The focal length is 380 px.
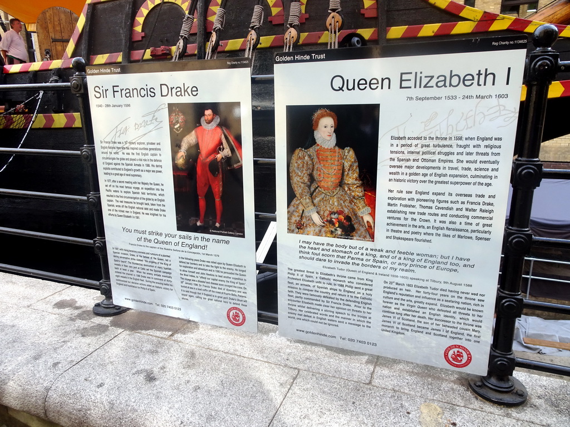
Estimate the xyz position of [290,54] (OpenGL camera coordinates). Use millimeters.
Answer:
(23, 634, -1510)

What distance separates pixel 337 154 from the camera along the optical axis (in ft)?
5.00

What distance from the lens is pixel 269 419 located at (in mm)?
1472

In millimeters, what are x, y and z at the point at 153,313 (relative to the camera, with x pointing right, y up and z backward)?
(-786, -602, -2275)

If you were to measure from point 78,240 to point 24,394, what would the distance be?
847 mm

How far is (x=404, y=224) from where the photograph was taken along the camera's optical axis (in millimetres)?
1456

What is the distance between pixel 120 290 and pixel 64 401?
2.11 ft

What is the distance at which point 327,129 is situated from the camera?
151 cm

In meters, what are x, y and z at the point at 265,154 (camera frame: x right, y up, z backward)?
(-0.24, 0.74, -4.81)

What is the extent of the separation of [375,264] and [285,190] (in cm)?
49

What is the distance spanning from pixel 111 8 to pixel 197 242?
16.6ft

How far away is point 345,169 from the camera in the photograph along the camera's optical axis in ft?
4.99

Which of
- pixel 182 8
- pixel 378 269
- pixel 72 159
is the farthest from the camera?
pixel 72 159

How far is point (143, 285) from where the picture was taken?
2064 mm

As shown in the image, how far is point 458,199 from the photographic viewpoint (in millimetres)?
1354

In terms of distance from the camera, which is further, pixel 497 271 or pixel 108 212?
pixel 108 212

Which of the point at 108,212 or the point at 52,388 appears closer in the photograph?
the point at 52,388

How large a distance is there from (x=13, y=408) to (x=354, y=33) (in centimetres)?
430

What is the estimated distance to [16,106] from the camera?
18.3 ft

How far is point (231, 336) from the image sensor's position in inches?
80.3

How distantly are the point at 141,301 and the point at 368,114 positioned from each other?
61.4 inches

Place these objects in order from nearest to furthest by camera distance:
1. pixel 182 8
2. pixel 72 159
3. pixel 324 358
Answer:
pixel 324 358
pixel 182 8
pixel 72 159

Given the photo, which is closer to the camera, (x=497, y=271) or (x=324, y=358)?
(x=497, y=271)
